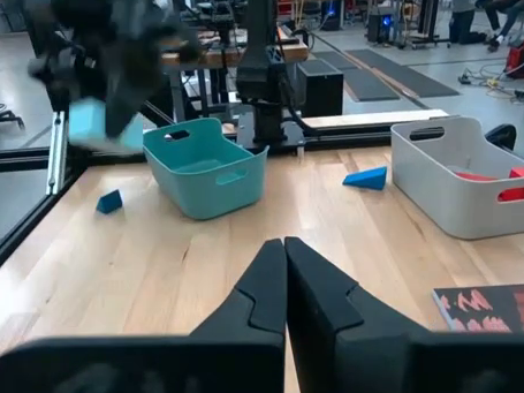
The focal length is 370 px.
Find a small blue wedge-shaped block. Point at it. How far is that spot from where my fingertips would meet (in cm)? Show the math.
Where the fingertips would meet: pixel (287, 253), depth ≈ 10.9 cm
Small blue wedge-shaped block: pixel (370, 179), depth ≈ 55.3 cm
Forward = object depth − fingertip depth = 55.3 − 10.9 = 44.4 cm
Right of the fingertips ≈ 16.5 cm
Down from the fingertips ≈ -3.4 cm
Total distance = √(forward² + right² + down²) = √(44.4² + 16.5² + (-3.4)²) = 47.5 cm
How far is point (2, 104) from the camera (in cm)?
364.5
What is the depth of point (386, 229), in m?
0.462
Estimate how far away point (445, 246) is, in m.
0.427
